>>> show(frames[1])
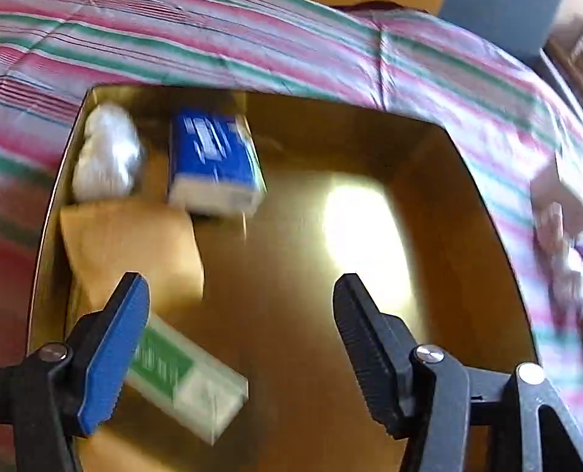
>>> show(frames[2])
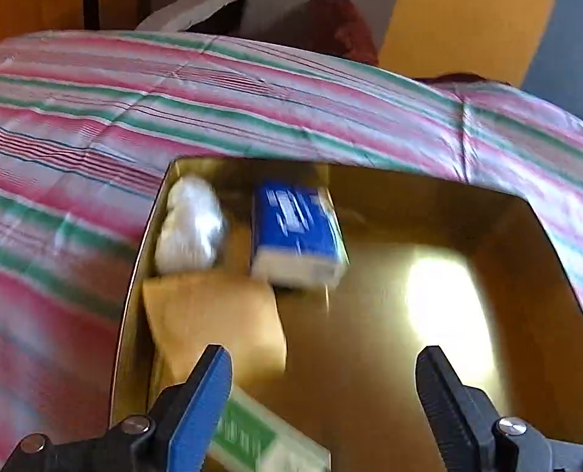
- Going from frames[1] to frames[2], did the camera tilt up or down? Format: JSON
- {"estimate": "up"}
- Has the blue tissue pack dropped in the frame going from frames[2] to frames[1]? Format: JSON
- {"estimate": "no"}
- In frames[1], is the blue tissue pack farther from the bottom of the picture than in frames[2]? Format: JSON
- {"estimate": "yes"}
